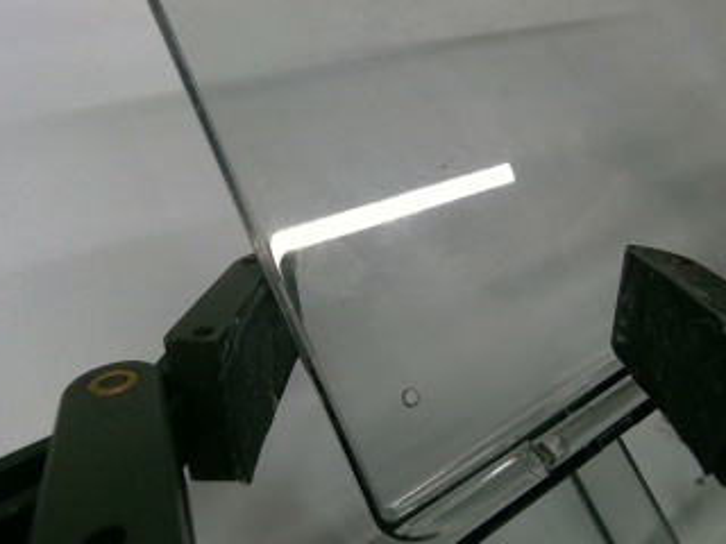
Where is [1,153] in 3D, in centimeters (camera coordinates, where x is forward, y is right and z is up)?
(12.4, -8.5, 2.8)

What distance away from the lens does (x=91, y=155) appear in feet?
0.425

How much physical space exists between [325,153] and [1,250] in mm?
76

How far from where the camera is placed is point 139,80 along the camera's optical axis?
0.140 meters

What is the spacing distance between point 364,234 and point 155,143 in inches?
2.40

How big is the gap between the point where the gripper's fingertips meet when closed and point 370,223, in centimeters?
2.7

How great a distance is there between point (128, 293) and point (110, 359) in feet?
0.051

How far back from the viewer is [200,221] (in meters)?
0.130

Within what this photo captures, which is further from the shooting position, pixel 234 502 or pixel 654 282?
pixel 234 502

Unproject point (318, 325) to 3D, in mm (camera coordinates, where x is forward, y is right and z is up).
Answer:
(109, -9, -12)

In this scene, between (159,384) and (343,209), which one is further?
(343,209)

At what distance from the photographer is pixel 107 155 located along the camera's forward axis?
130 millimetres

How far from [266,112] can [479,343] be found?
0.260ft

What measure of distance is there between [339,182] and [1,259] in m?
0.077

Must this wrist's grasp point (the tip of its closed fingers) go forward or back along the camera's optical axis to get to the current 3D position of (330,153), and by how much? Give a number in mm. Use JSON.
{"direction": "forward", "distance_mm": 18}

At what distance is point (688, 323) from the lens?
7.1 centimetres

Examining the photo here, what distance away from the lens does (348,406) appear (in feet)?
0.346

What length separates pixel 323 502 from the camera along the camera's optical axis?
0.374ft

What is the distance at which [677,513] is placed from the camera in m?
0.132

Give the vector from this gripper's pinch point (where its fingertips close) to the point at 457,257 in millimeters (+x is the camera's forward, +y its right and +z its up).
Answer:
(22, 5, 6)

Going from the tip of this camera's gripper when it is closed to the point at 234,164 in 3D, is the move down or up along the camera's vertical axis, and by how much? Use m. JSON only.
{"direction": "up", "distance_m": 0.028}

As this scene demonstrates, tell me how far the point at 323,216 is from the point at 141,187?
4.8 cm

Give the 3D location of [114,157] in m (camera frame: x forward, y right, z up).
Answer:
(0.131, -0.063, 0.029)

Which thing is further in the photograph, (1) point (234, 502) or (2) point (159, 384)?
(1) point (234, 502)

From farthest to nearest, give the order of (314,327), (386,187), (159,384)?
(386,187) > (314,327) > (159,384)

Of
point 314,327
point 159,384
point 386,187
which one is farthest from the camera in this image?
point 386,187

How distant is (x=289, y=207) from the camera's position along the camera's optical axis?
11.8 cm
